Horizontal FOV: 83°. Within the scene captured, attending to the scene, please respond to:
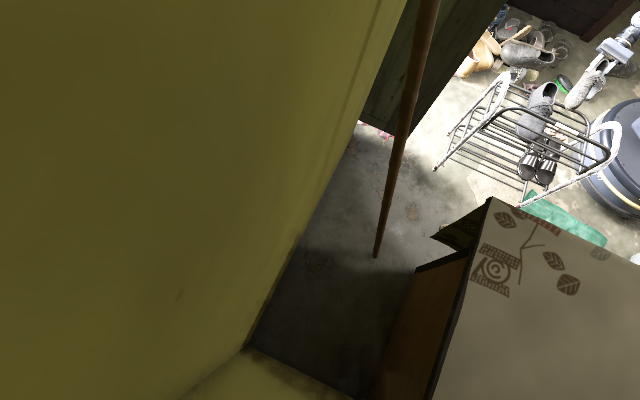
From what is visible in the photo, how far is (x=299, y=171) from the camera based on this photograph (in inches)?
19.90

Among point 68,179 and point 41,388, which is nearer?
point 68,179

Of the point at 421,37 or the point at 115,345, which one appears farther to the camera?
the point at 421,37

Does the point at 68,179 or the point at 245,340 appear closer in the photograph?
the point at 68,179

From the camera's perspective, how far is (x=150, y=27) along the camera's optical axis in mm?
93

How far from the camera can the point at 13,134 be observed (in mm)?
70

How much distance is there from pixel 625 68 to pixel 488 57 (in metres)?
0.852

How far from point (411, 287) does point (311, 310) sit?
0.442 m

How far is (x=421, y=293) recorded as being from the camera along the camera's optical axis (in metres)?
1.407

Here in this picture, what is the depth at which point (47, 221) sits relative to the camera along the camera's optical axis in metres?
0.090

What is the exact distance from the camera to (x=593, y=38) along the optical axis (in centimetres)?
222.9

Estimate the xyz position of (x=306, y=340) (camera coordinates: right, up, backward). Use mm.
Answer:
(-55, -577, -1481)

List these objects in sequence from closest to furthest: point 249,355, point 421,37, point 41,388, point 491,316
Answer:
1. point 41,388
2. point 421,37
3. point 491,316
4. point 249,355

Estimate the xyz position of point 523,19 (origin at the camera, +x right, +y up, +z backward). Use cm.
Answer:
(124.7, 110.6, -221.1)

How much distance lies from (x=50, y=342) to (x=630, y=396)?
1.090 m

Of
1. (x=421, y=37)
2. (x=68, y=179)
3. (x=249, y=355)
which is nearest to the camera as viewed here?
(x=68, y=179)

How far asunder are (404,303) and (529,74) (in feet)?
4.880

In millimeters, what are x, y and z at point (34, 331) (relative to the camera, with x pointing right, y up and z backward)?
(-83, -38, -105)

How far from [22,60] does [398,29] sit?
131.5 cm

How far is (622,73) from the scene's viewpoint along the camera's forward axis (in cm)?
211.2

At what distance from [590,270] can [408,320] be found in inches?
26.96

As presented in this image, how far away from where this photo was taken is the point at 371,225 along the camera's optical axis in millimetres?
1673

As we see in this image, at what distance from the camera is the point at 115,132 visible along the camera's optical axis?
98mm
